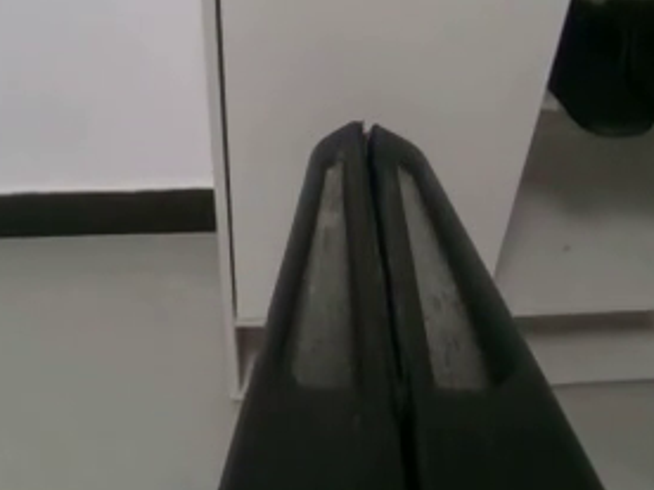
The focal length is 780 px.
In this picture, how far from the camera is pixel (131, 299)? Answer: 88.3 centimeters
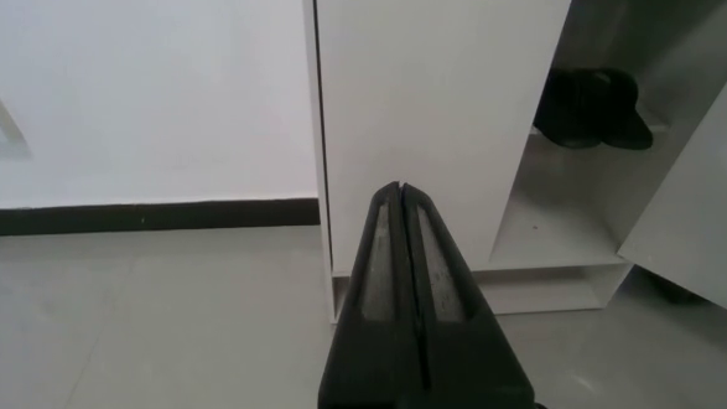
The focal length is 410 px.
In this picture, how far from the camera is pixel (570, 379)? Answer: 61.1 centimeters
